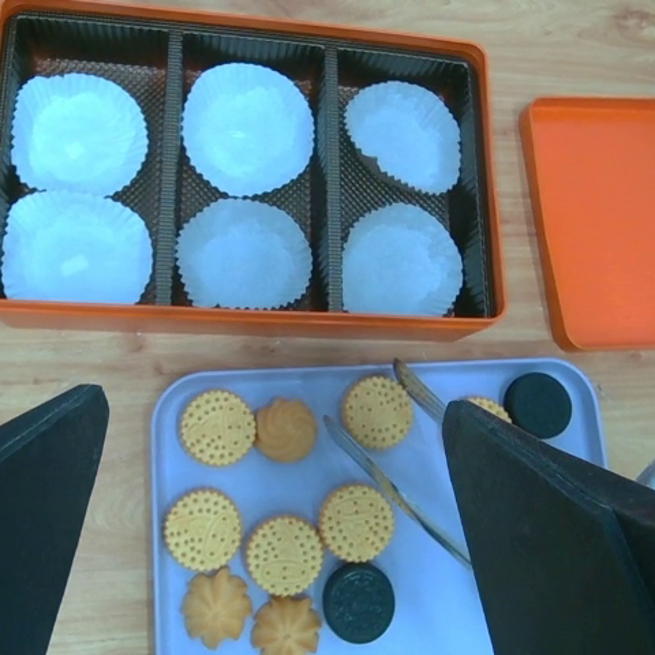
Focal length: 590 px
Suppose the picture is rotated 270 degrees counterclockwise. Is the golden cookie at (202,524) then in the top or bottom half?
top
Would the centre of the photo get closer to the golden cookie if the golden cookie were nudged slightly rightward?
yes
